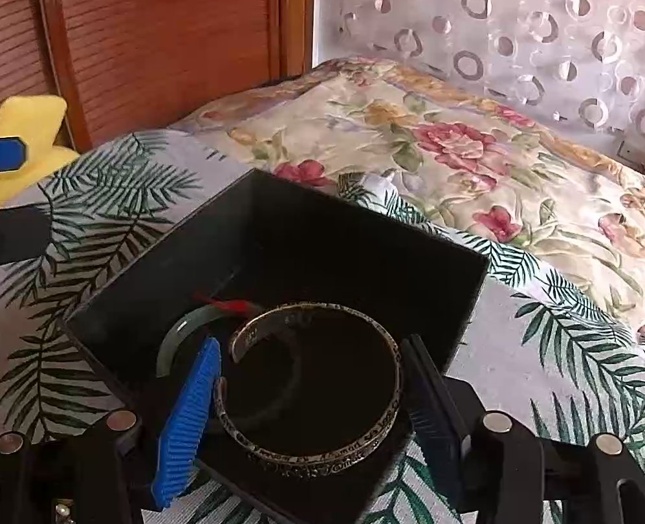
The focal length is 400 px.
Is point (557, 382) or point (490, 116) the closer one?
point (557, 382)

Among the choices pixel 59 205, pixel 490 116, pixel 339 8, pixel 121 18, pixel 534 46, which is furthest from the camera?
pixel 339 8

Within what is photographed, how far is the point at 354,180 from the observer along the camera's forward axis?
2.174 feet

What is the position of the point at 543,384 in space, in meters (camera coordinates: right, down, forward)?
(0.115, 0.064, 0.177)

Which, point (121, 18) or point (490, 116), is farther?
point (490, 116)

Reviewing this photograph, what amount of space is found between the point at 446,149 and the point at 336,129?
272mm

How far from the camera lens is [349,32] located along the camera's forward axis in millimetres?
1916

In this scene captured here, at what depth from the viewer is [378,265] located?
183 mm

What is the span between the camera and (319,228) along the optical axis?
0.194 m

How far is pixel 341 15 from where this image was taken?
1.874m

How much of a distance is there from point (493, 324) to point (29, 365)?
0.260 meters

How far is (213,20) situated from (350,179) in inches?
25.98

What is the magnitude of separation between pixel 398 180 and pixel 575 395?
657 mm

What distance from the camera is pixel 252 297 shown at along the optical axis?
203 millimetres

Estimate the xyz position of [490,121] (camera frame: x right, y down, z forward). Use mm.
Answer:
(500, -411, 1054)

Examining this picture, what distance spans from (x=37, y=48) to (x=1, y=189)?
375 mm

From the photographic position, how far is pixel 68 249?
23.8 centimetres

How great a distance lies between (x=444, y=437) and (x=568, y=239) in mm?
780

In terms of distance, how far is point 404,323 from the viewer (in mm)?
182

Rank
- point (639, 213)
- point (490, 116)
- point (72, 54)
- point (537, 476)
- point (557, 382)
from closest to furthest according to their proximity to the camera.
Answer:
point (537, 476), point (557, 382), point (72, 54), point (639, 213), point (490, 116)

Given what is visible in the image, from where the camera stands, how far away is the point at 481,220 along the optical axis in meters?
0.713

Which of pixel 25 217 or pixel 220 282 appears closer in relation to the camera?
pixel 25 217

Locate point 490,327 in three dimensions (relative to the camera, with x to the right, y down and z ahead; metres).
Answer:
(0.092, 0.037, 0.204)
